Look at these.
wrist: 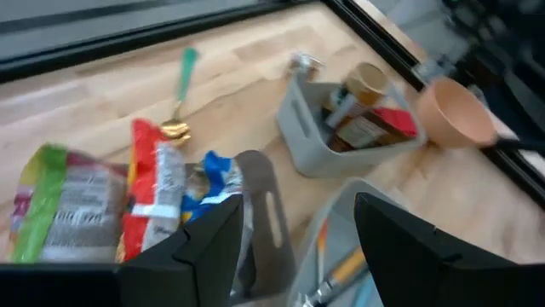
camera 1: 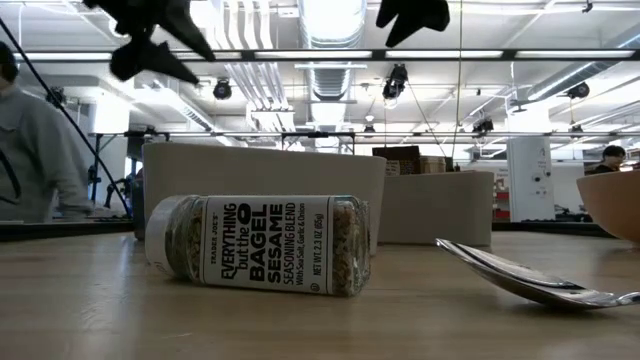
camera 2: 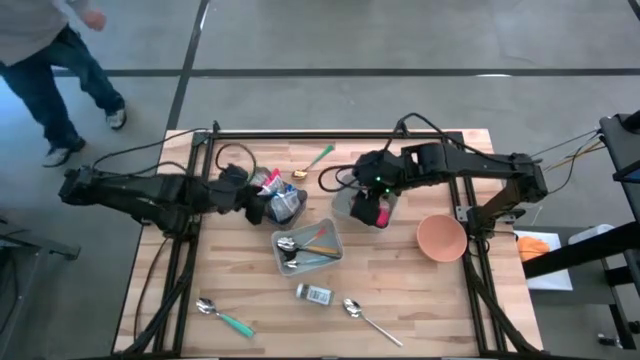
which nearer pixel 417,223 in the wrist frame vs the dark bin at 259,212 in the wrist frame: Pixel 417,223 in the wrist frame
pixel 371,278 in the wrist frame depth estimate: 0.344 m
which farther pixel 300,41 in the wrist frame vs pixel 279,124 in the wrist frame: Pixel 300,41 in the wrist frame
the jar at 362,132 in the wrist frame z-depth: 0.369 m
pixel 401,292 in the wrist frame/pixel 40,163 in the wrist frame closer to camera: Pixel 401,292 in the wrist frame
